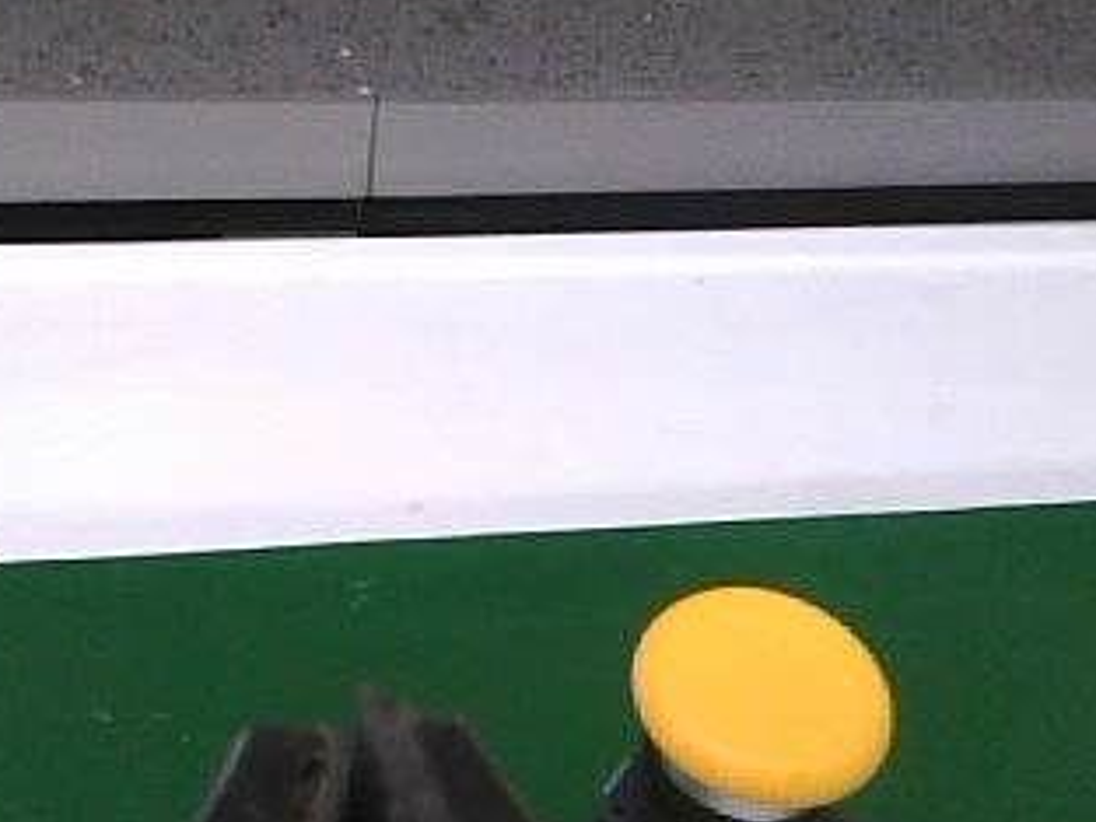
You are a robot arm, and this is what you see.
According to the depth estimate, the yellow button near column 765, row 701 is twenty-five centimetres from the camera.
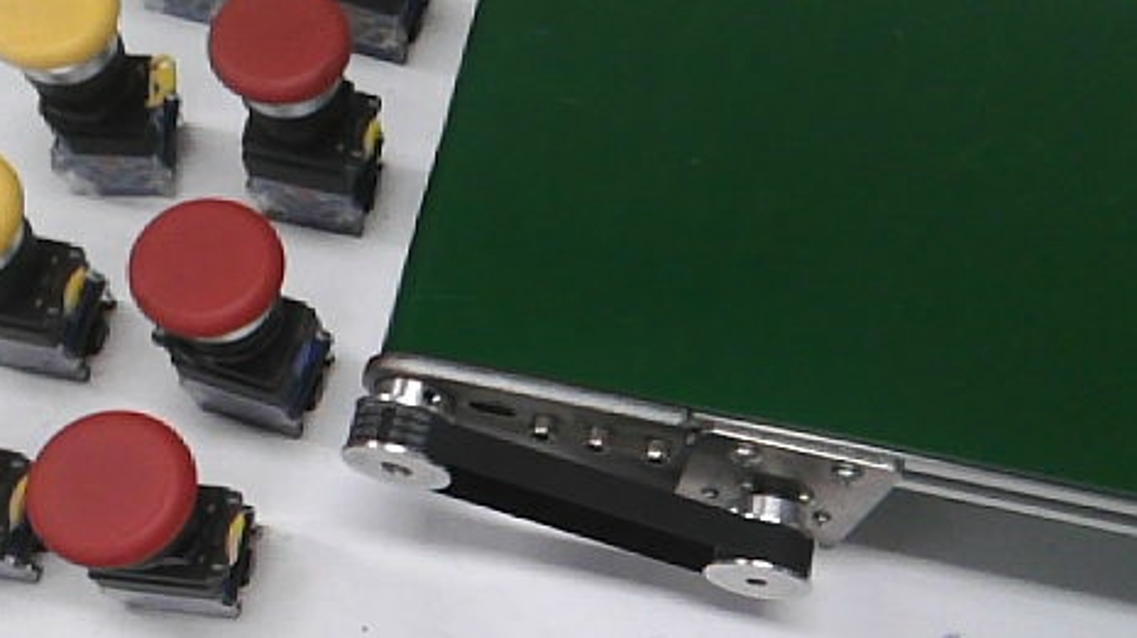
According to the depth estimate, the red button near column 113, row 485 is twenty-eight centimetres from the camera.
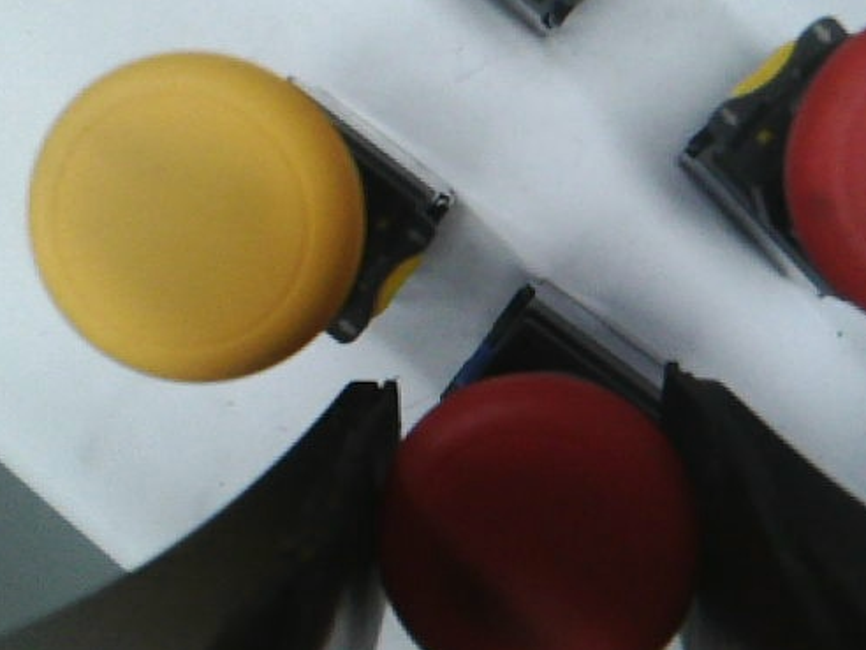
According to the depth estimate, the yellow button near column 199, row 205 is ten centimetres from the camera.
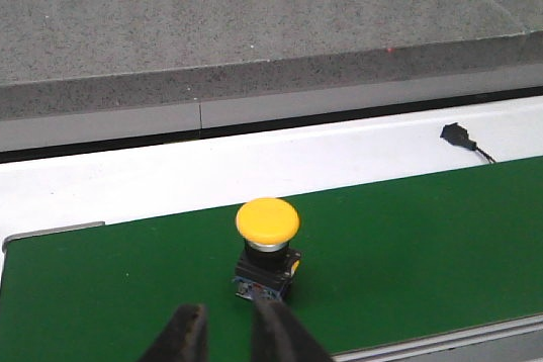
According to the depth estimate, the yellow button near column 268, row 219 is thirty centimetres from the camera.
